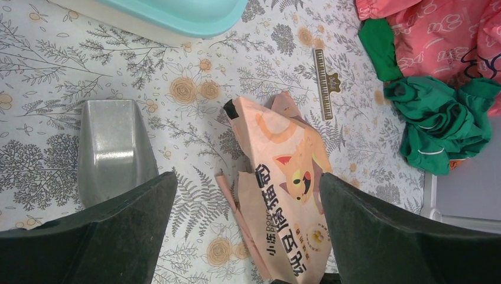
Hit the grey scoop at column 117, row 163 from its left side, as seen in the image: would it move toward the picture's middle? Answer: yes
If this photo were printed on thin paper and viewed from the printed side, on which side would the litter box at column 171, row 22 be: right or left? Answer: left
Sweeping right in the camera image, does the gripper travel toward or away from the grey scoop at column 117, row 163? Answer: away from
